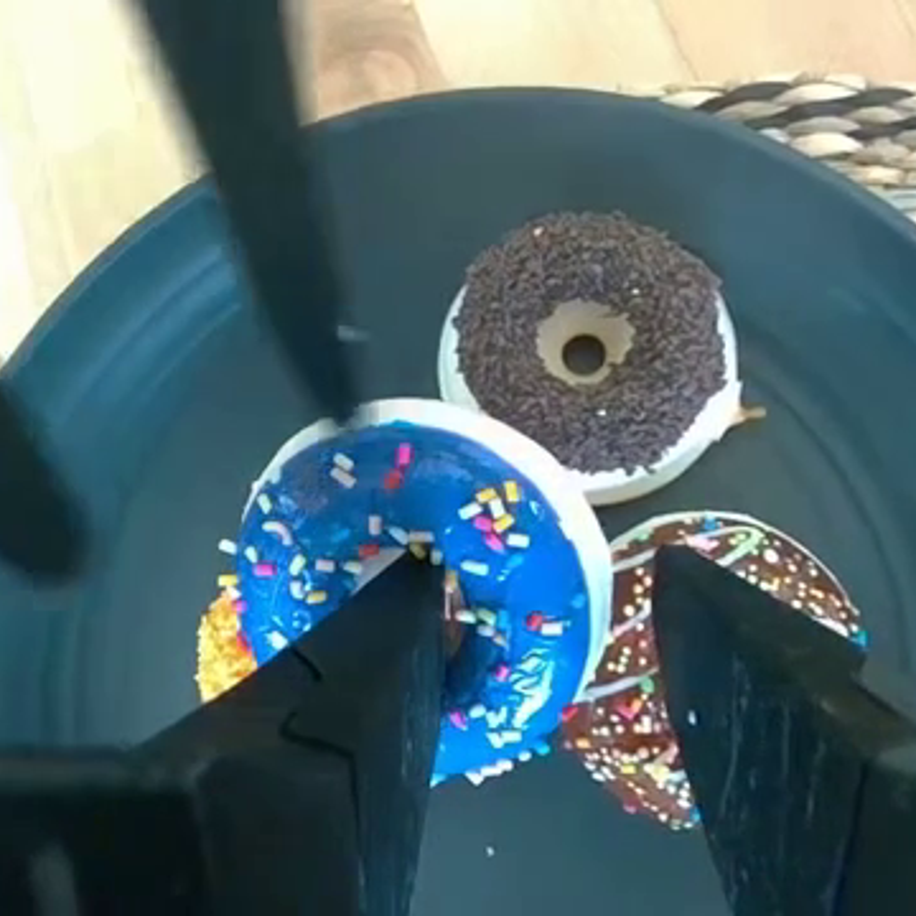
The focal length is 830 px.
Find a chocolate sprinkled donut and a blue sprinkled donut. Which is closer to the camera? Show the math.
Chocolate sprinkled donut: pixel (619, 728), depth: about 12.3 cm
Blue sprinkled donut: pixel (388, 487), depth: about 9.6 cm
Compare the depths: 9.6 < 12.3
Closer to the camera: blue sprinkled donut
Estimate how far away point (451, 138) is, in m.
0.14
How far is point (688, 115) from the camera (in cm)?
13.2
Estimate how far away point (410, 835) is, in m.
0.08
